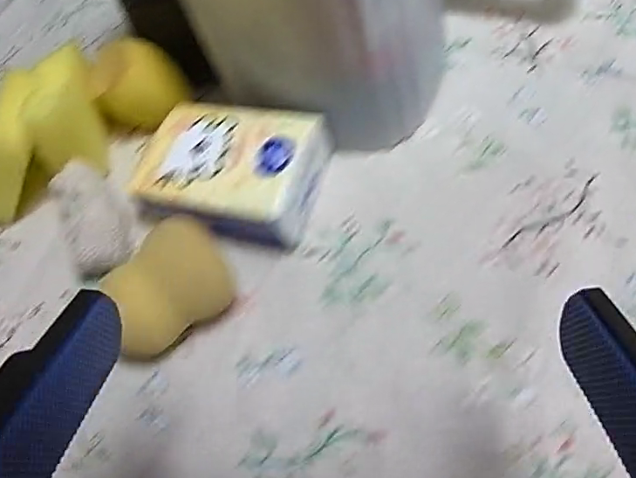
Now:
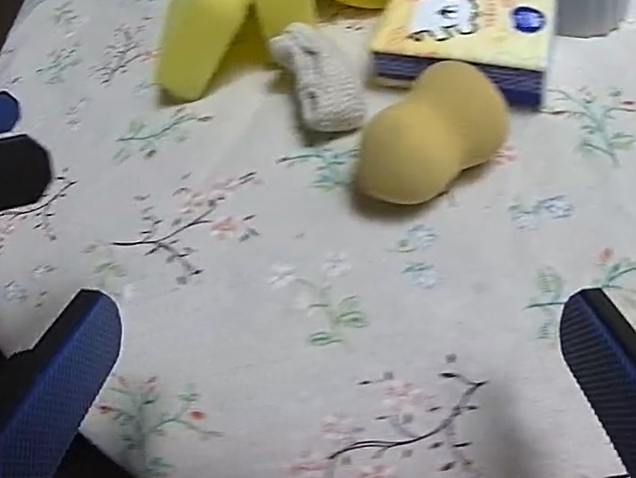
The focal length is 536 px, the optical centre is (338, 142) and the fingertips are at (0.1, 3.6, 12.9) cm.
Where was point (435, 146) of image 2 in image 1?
[147, 312]
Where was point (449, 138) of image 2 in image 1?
[161, 304]
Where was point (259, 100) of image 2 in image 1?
[55, 228]
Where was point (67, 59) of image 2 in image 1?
out of view
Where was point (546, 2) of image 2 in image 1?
[305, 128]
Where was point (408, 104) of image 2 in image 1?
[126, 270]
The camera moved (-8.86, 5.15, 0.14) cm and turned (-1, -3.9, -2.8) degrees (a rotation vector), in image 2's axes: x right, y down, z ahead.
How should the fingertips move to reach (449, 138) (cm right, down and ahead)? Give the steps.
In image 1: (161, 304)
Lens distortion: large, but it has little effect on this depth
Without the rotation = (161, 304) rotated by (1, 3.9, 2.8) degrees = (194, 283)
Shift in x = 194 - 449 = -255 px
Pixels from centre = 194 - 338 = -144 px
Depth = (focal length * move right - pixels from centre * move ahead) / shift = (536 * (-8.86) - (-144) * 0.14) / (-255) = (-4748.96 - (-20.16)) / (-255) = -4728.8 / (-255) = 18.5 cm
Right of the camera = (x - centre x) * depth / focal length = (449 - 338) * 18.5 / 536 = 3.8 cm
Down from the camera = (y - centre y) * depth / focal length = (138 - 142) * 18.5 / 536 = -0.1 cm
From the fingertips = (right, down, depth) - fingertips = (3.8, -0.1, 18.5) - (0.1, 3.6, 12.9) = (3.7, -3.7, 5.6) cm
Between the fingers? no
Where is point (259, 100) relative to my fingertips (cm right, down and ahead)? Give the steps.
In image 1: (55, 228)
Lens distortion: too large to triangulate
Estimated depth: about 24.5 cm
Right of the camera = (x - centre x) * depth / focal length = (259 - 338) * 24.5 / 536 = -3.6 cm
Down from the camera = (y - centre y) * depth / focal length = (100 - 142) * 24.5 / 536 = -1.9 cm
From the fingertips = (right, down, depth) - fingertips = (-3.6, -1.9, 24.5) - (0.1, 3.6, 12.9) = (-3.7, -5.5, 11.6) cm
Between the fingers? no
